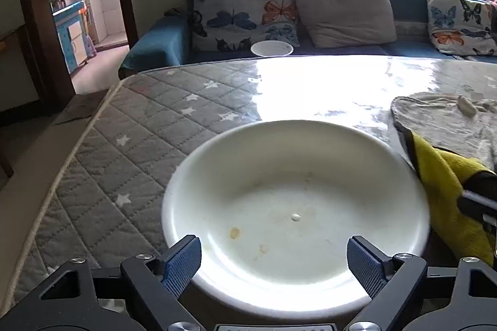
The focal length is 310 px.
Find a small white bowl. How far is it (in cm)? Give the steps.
Location: (272, 48)
Endpoints: (250, 50), (293, 47)
Size in the image = √((293 − 250)² + (50 − 47)²) = 43 px
Physical size ≈ 20.6 cm
Depth = focal length × physical size ÷ size in the image = 310 × 20.6 ÷ 43 = 148.5 cm
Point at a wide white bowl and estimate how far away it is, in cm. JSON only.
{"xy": [295, 209], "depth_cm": 28.7}
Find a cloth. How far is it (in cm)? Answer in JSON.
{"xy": [446, 202], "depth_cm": 22.3}
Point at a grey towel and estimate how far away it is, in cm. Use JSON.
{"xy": [482, 131], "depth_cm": 37.6}
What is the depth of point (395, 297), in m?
0.074
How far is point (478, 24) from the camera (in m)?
1.630
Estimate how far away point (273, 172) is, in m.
0.323
